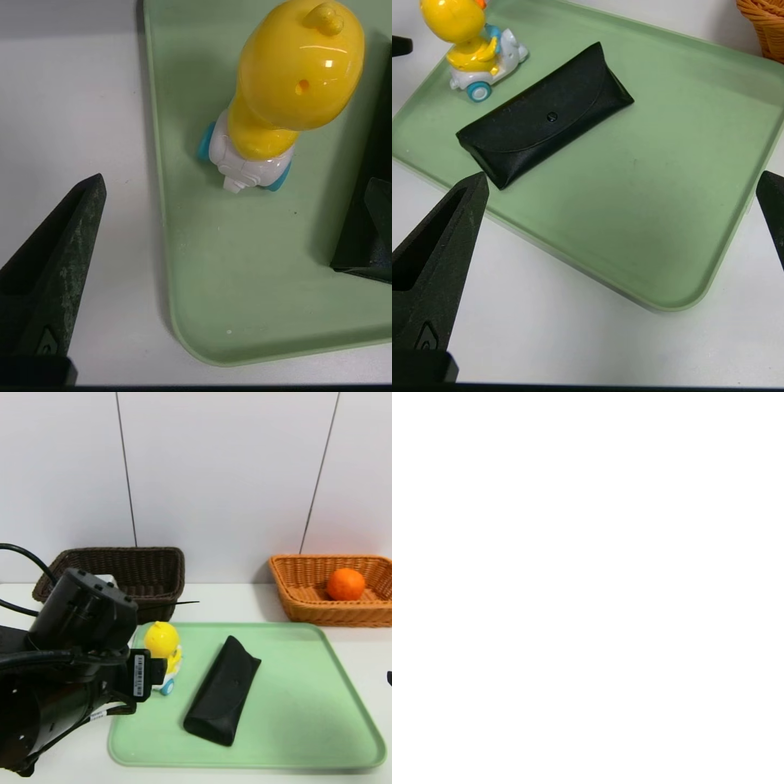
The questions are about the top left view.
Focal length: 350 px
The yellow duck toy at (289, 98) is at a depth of 0.133 metres.
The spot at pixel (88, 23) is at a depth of 0.246 metres.
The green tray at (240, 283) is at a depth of 0.220 metres.
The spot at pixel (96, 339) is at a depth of 0.211 metres.
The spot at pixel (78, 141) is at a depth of 0.231 metres.
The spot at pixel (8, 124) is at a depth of 0.230 metres.
